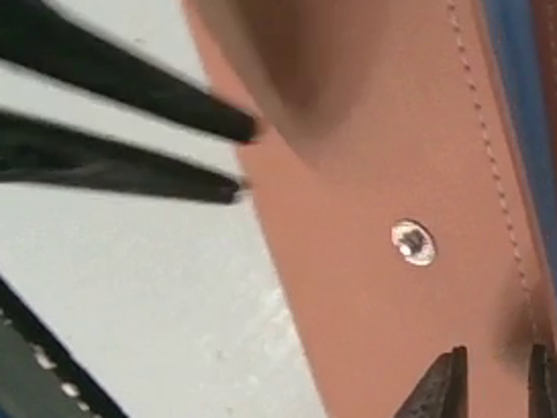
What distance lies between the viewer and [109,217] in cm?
26.4

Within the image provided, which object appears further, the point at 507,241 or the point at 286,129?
the point at 286,129

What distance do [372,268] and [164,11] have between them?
8.1 centimetres

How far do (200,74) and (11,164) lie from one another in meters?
0.092

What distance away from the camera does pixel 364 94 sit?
14.8 centimetres

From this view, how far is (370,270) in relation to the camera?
0.169 metres

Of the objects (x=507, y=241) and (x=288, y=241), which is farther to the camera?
(x=288, y=241)

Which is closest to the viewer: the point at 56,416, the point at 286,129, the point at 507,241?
the point at 507,241

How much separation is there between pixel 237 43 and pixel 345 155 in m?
0.028

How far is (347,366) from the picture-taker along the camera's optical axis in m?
0.190

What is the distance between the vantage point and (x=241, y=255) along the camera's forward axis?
0.231m

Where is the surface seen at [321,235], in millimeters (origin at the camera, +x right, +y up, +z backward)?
(9, -5, -175)

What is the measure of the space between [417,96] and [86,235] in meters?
0.158

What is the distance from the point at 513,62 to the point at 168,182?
58 mm

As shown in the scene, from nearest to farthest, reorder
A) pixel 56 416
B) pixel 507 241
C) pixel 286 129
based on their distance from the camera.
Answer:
pixel 507 241 → pixel 286 129 → pixel 56 416

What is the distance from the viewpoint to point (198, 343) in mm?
263

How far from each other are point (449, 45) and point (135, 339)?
182mm

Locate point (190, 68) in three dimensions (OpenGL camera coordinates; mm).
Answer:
(-18, 32, -213)

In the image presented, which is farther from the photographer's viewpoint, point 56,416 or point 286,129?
point 56,416

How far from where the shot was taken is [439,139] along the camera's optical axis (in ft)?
0.459

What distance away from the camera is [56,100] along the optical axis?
258mm

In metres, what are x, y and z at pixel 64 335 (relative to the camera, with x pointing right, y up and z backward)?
(-0.068, -0.043, -0.315)

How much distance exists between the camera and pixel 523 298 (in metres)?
0.142
